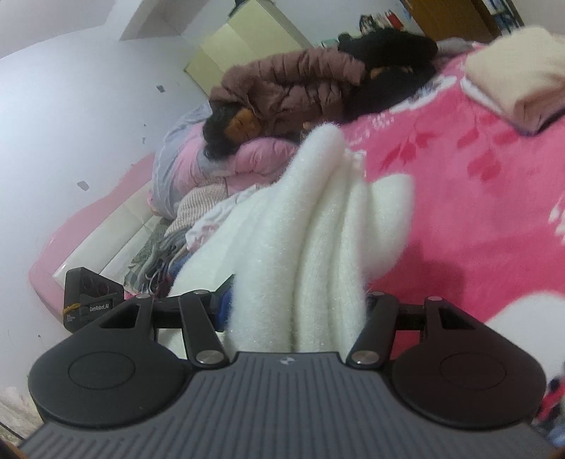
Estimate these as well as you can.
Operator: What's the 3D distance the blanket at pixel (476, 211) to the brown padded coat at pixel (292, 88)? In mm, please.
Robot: Just about 840 millimeters.
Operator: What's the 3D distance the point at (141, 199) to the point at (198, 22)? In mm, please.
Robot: My estimate is 2222 millimeters.
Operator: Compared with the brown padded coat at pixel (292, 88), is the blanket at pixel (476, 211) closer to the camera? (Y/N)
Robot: Y
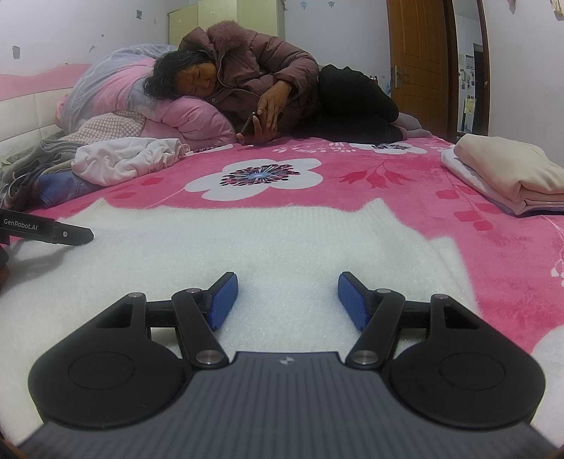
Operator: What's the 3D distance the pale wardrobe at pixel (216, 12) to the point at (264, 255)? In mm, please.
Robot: Just about 2505 millimeters.
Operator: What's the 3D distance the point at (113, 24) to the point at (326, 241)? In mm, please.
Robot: My estimate is 2194 millimeters.
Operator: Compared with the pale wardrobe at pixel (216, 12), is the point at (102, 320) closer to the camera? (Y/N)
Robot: Y
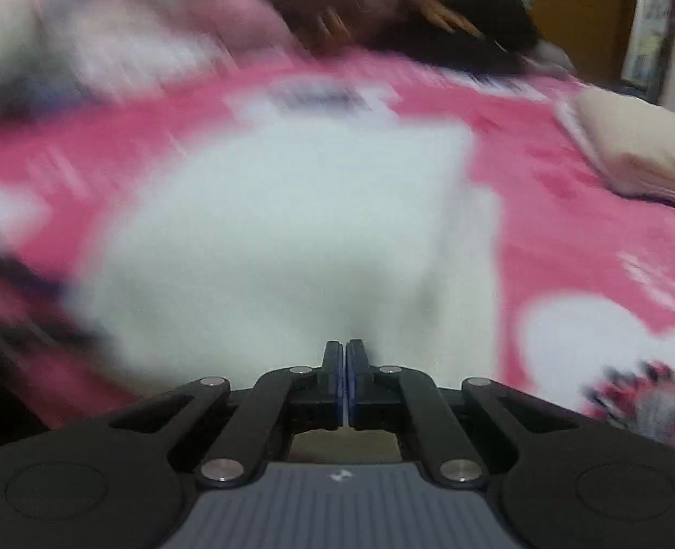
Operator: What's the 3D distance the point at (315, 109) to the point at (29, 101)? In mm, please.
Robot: Just about 496 millimeters.
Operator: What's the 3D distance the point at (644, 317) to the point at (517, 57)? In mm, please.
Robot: My estimate is 855 millimeters.
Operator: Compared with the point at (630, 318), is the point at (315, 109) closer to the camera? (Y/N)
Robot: N
